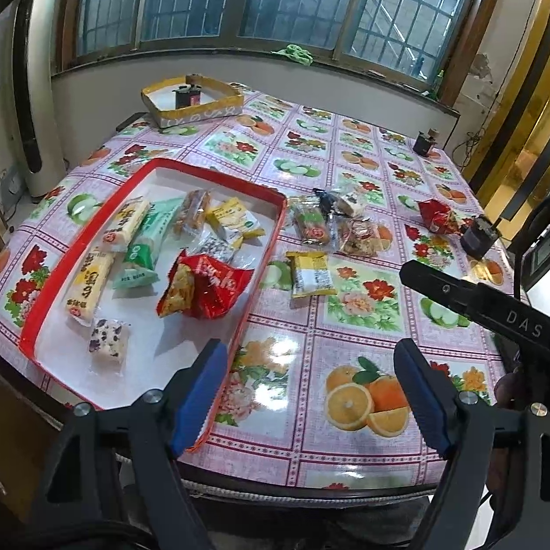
Input: Measure the width of the yellow packet at pixel column 310, row 274 from the image. I need it in centimeters. Reply in plain English.
Output: The width across the yellow packet at pixel column 310, row 274 works out to 4.2 cm.
Input: The small dark bottle or the fruit-patterned cloth, which one's closer? Reply in plain English.
Output: Out of the fruit-patterned cloth and the small dark bottle, closest to the camera is the fruit-patterned cloth.
Input: Which has the larger distance to the camera, the red packet at pixel column 205, row 287 or the yellow packet at pixel column 310, row 274? Reply in plain English.
Output: Between the red packet at pixel column 205, row 287 and the yellow packet at pixel column 310, row 274, the object deeper in the scene is the yellow packet.
Input: How far is the small dark bottle at pixel column 425, row 142 from the fruit-patterned cloth at pixel column 355, row 317 (centimeters)? Reply in plain English.
Output: A string stretched from the small dark bottle to the fruit-patterned cloth would measure 62.2 cm.
Input: What's the camera's distance to the yellow box (centimeters)? Reply in plain English.
Output: The z-distance from the camera to the yellow box is 41.9 cm.
